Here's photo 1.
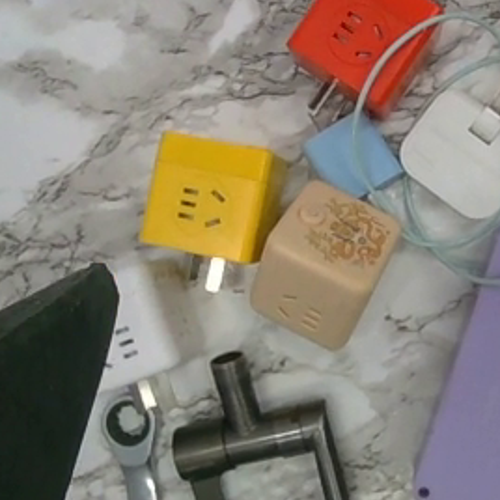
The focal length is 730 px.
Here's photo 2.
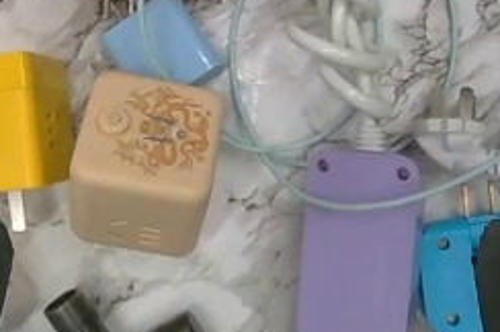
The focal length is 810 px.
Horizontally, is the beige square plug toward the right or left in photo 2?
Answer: left
